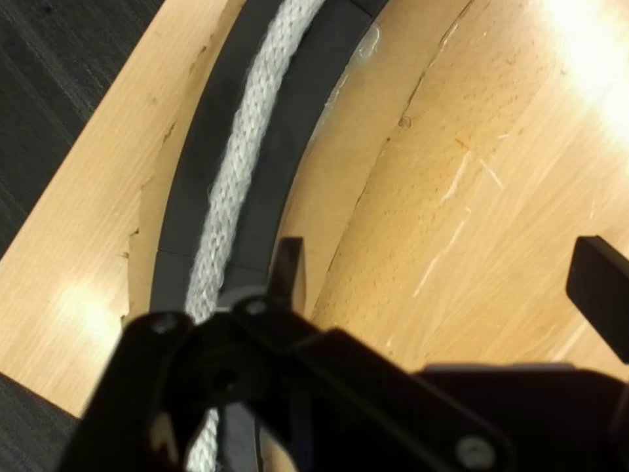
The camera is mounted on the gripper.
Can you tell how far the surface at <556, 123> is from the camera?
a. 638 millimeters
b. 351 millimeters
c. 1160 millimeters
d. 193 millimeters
b.
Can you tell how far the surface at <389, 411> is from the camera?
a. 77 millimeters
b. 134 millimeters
a.
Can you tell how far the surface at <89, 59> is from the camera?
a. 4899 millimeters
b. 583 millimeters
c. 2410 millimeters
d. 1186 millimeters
d.
